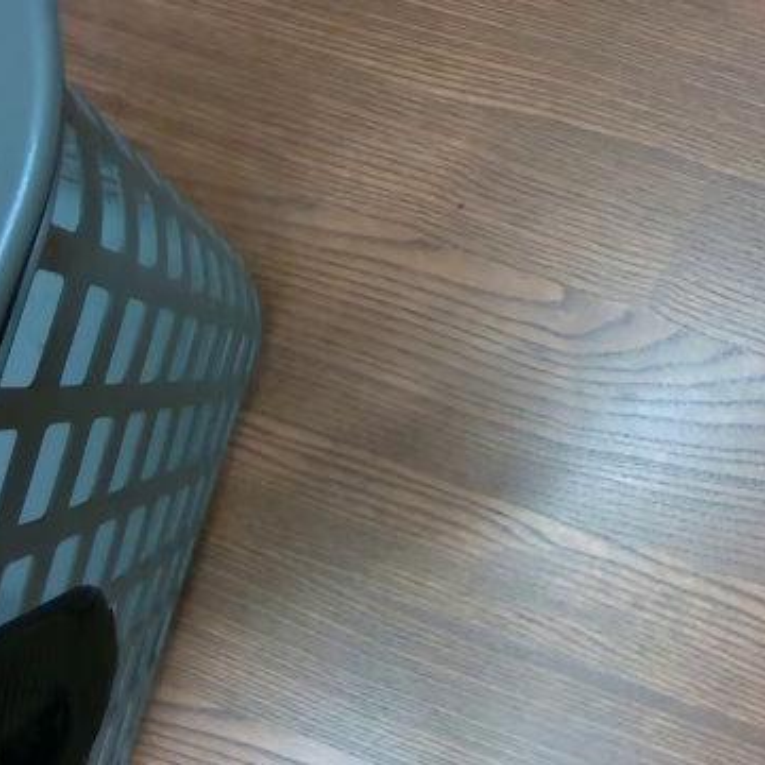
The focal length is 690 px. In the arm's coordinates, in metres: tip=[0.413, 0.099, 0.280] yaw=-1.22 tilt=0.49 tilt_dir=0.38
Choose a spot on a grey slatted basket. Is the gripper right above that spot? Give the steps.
Grey slatted basket: at (24, 300)
Spot straight below the gripper: (475, 465)
Offset right in the image ≈ -0.090 m
Offset up in the image ≈ 0.051 m
Image right, in the arm's axes = (cos(yaw), sin(yaw)) = (cos(-1.22), sin(-1.22)) = (0.344, -0.939)
Image up, in the arm's axes = (-sin(yaw), cos(yaw)) = (0.939, 0.344)
Move = offset right × image right + offset up × image up = -0.090 × (0.344, -0.939) + 0.051 × (0.939, 0.344) = (0.017, 0.102) m
Goal = tip + move = (0.413, 0.099) + (0.017, 0.102) = (0.430, 0.201) m
Length of the move = √(0.017² + 0.102²) = 0.103 m
Lined up (within 0.02 m)? 0.103 ≥ 0.02, so no
